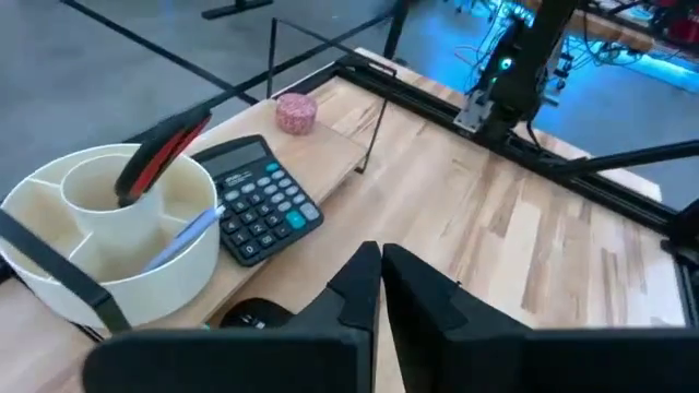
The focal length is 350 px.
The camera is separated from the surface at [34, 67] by 1.928 m.
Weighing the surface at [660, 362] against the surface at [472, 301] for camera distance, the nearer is the surface at [660, 362].
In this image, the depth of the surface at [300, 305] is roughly 0.424 m.
